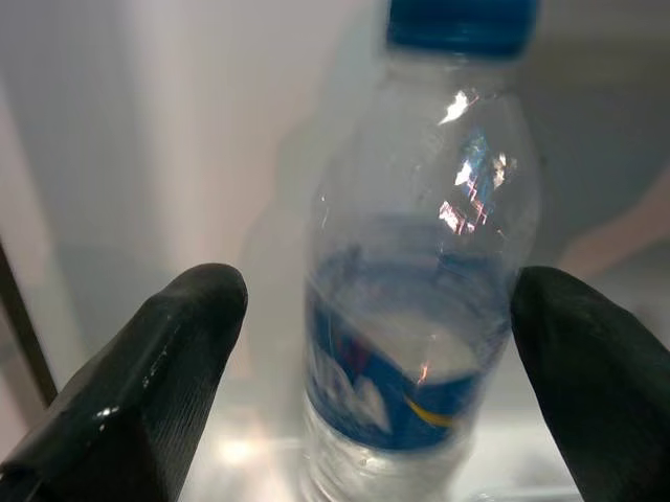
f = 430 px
Q: Nearer to camera: the spot at pixel (202, 408), or the spot at pixel (185, 156)?
A: the spot at pixel (202, 408)
Q: Which is nearer to the camera, would you say: the spot at pixel (638, 409) or the spot at pixel (328, 339)?
A: the spot at pixel (638, 409)
Q: Would you say the spot at pixel (141, 112) lies more than 20 cm from where the camera is? Reply YES or NO.
A: NO
Q: What distance is the spot at pixel (176, 321) from the camera at, in centimeters?
A: ~6.9 cm
Q: What's the depth of the spot at pixel (642, 414) in this frame, in centimeters?
A: ~6.1 cm
Q: The spot at pixel (202, 408) is how far from the spot at pixel (176, 321), in centimeters?
A: ~2.1 cm
